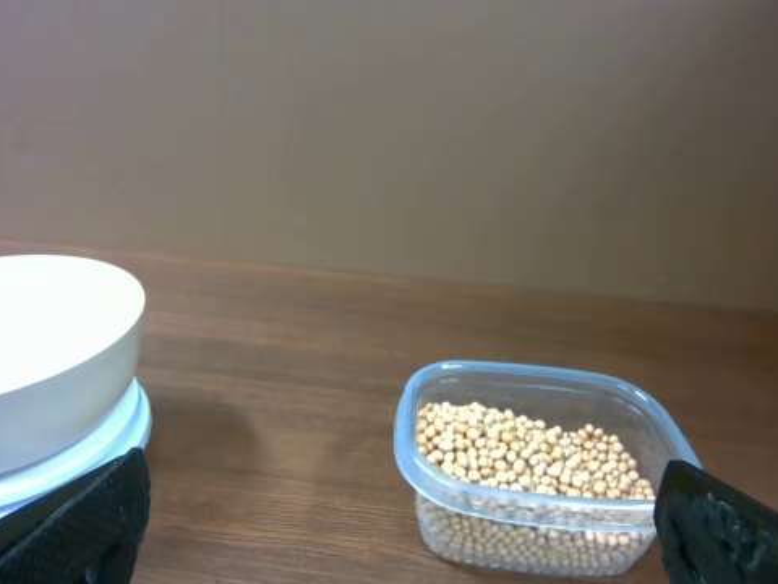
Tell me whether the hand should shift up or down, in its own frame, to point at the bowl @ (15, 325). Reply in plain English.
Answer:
In the gripper frame, pointing straight at the bowl @ (15, 325) requires the gripper to move down.
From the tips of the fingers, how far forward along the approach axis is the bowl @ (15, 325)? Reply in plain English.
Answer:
The gripper's remaining advance to be level with the bowl @ (15, 325) is 24.2 centimetres.
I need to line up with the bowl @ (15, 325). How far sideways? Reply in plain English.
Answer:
With respect to the gripper tips, the lateral displacement of the bowl @ (15, 325) is 26.9 centimetres left.
